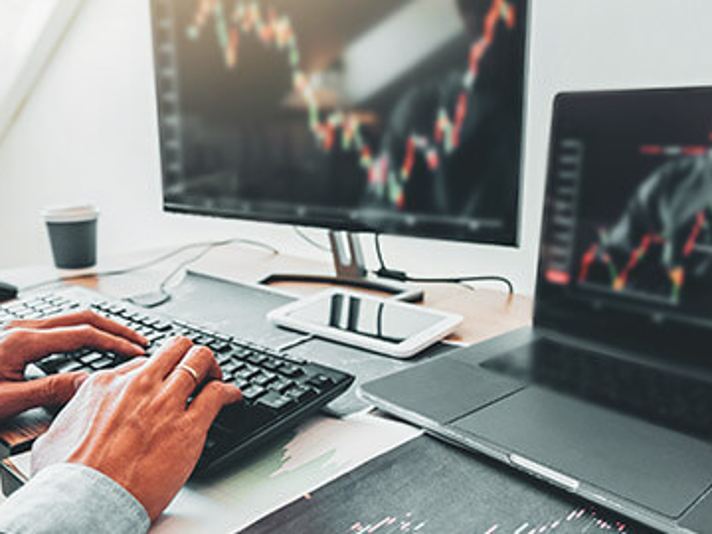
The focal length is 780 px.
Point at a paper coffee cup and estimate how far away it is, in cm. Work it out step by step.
Pixel: (72, 236)
Edges: (68, 206), (78, 267)
Apparent size = √((78 - 68)² + (267 - 206)²) = 62 px
Physical size ≈ 9.2 cm
Depth = focal length × physical size / apparent size = 780 × 9.2 / 62 = 115.7 cm
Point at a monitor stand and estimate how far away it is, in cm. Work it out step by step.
Pixel: (351, 271)
Edges: (266, 277), (422, 289)
Apparent size = √((422 - 266)² + (289 - 277)²) = 156 px
Physical size ≈ 20.7 cm
Depth = focal length × physical size / apparent size = 780 × 20.7 / 156 = 103.5 cm
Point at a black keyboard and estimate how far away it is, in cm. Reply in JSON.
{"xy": [238, 364], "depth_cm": 68.3}
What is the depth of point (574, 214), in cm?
73.9
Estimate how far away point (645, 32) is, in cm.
88.5
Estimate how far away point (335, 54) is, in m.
0.873
